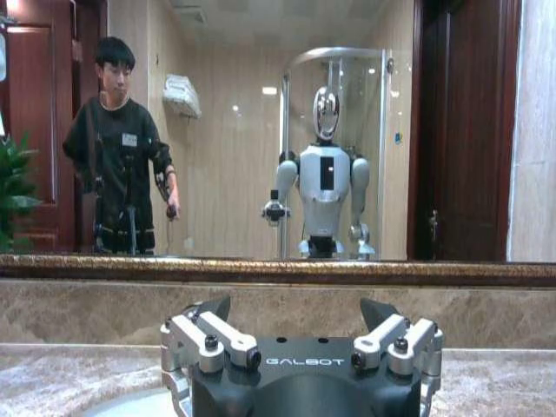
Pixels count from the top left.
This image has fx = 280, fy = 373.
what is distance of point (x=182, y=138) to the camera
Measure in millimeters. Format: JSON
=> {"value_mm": 2821}
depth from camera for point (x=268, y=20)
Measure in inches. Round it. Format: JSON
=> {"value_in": 104}
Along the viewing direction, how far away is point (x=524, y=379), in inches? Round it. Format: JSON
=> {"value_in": 29}
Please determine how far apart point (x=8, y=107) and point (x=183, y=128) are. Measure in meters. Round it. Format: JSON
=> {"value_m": 1.29}
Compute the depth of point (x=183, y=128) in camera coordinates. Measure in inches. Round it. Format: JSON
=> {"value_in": 112}
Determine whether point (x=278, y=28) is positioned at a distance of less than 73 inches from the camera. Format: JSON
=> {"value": false}
